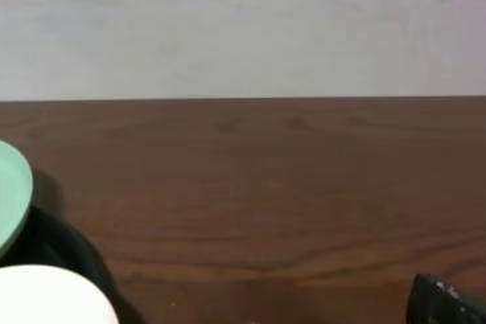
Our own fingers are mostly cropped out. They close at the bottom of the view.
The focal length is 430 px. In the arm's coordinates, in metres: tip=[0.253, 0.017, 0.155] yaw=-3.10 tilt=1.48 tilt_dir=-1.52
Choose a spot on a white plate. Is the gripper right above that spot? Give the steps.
White plate: pixel (41, 320)
Going straight down, the gripper lands: below the image
Gap right in the image ≈ -0.095 m
Gap up in the image ≈ 0.115 m
Image right, in the arm's axes = (cos(yaw), sin(yaw)) = (cos(-3.10), sin(-3.10)) = (-0.999, -0.042)
Image up, in the arm's axes = (-sin(yaw), cos(yaw)) = (0.042, -0.999)
Move = gap right × image right + gap up × image up = -0.095 × (-0.999, -0.042) + 0.115 × (0.042, -0.999) = (0.100, -0.111) m
Target = tip + move = (0.253, 0.017) + (0.100, -0.111) = (0.353, -0.094) m
Distance to move = √(0.100² + (-0.111)²) = 0.149 m
Lined up (within 0.02 m)? 0.149 ≥ 0.02, so no
